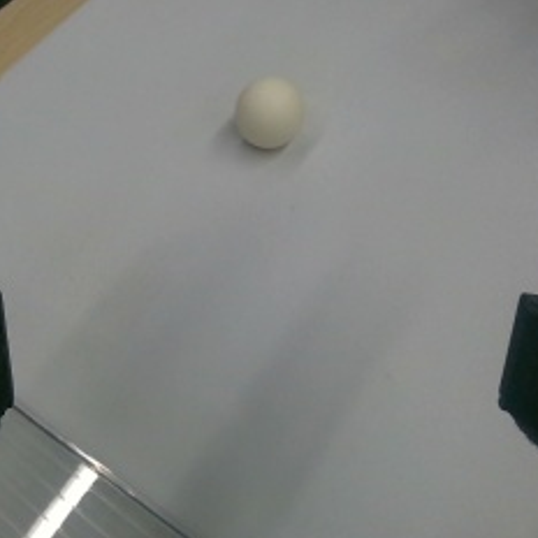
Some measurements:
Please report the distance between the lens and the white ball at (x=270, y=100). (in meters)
It's 0.281 m away.
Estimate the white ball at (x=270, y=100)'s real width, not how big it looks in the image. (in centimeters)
Roughly 3.8 cm.
